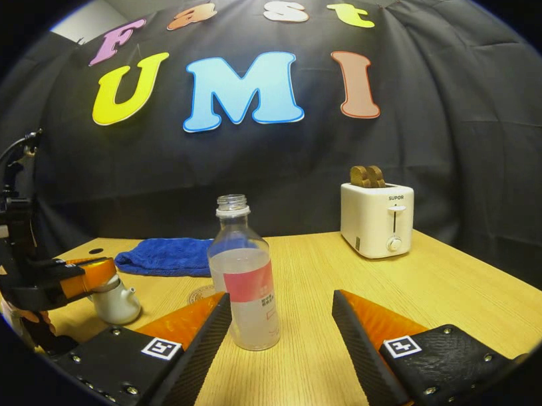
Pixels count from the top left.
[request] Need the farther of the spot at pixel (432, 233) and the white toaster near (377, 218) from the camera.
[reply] spot at pixel (432, 233)
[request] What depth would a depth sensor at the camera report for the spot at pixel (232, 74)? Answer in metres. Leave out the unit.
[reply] 0.572
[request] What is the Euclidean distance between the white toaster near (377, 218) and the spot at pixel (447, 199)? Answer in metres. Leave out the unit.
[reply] 0.463
